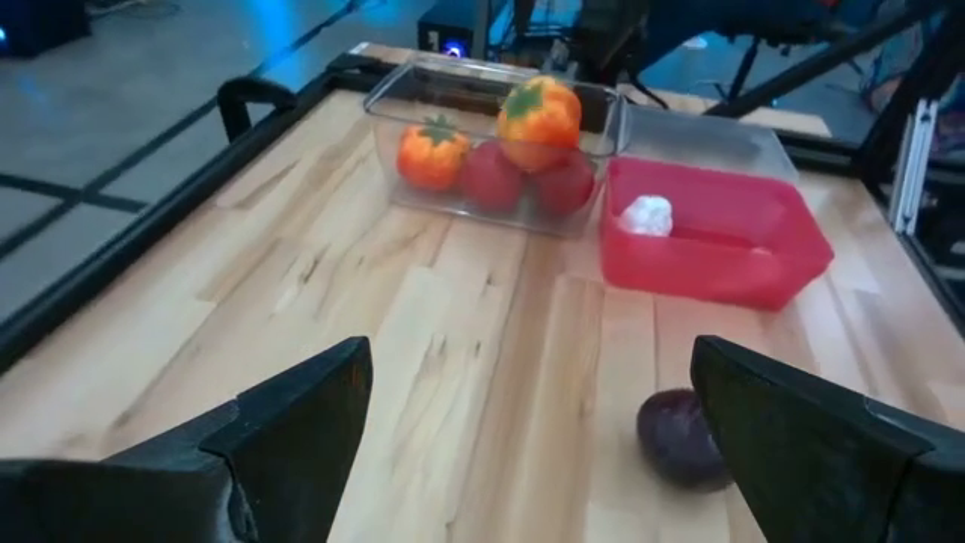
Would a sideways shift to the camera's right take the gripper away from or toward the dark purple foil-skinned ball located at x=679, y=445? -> Toward.
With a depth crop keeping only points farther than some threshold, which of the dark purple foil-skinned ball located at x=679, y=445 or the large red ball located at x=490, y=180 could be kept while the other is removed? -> The large red ball.
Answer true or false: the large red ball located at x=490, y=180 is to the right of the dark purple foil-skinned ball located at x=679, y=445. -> False.
